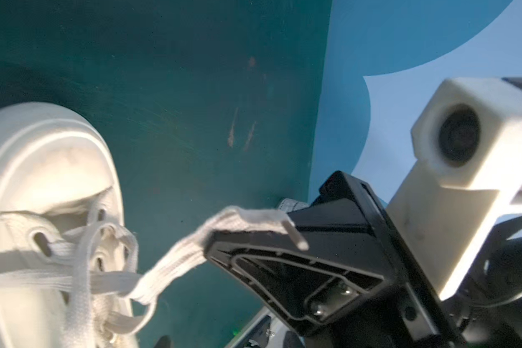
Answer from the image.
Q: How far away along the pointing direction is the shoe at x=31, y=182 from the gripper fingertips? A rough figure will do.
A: 8 cm.
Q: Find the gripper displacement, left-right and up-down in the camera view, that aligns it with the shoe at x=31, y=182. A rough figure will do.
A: Left: 11 cm; up: 1 cm.
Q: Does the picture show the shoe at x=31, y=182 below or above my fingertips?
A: Above.
